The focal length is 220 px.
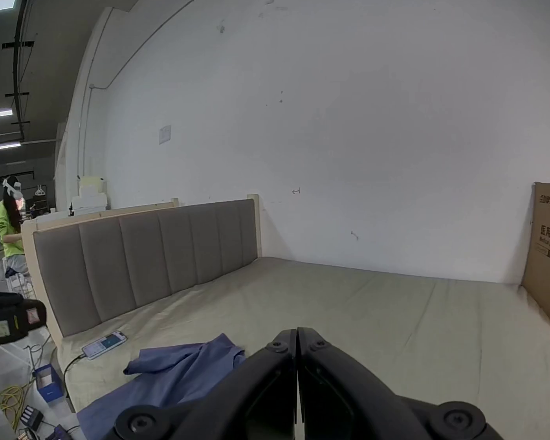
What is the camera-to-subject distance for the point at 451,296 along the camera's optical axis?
2.129ft

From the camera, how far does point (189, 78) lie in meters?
1.654

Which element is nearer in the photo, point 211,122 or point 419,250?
point 419,250

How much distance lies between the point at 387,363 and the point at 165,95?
99.89 inches

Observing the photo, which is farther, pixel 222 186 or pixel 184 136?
pixel 184 136

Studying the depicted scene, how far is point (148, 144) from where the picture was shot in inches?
82.23

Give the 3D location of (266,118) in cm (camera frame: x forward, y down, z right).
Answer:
(128.2, -61.9, -6.5)

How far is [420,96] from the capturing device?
0.799m

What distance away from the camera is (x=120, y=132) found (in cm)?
251.7

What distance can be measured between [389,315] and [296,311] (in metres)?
0.311

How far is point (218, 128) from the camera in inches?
59.26

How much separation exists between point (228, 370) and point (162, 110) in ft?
7.525

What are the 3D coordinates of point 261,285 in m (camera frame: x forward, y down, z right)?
(0.943, 0.281, -0.062)

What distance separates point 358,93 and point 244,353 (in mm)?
1194

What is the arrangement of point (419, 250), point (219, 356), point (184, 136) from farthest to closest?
1. point (184, 136)
2. point (419, 250)
3. point (219, 356)

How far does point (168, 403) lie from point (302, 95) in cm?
139.0

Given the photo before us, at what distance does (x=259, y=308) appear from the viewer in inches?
28.86

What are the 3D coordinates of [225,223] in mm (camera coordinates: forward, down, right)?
(1128, 17, -255)

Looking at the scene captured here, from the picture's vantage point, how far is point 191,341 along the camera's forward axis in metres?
0.547

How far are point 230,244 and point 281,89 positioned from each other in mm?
940

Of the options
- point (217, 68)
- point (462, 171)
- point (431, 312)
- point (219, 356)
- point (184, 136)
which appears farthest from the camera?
point (184, 136)

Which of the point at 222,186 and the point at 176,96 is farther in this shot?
the point at 176,96

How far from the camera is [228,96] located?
1.426 metres
